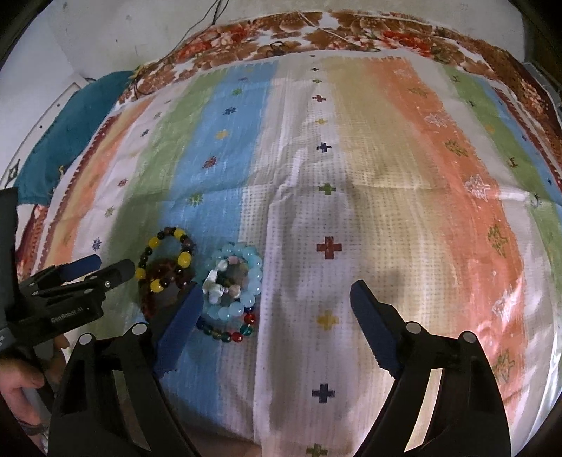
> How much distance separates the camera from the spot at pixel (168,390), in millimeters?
143 millimeters
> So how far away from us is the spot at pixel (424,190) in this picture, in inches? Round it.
7 inches
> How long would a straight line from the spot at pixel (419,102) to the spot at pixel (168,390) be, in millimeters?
506 millimeters
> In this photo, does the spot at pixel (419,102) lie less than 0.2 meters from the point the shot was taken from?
No
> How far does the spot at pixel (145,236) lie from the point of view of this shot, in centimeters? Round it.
23 centimeters
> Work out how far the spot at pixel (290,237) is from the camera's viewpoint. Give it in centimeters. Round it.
19 centimeters
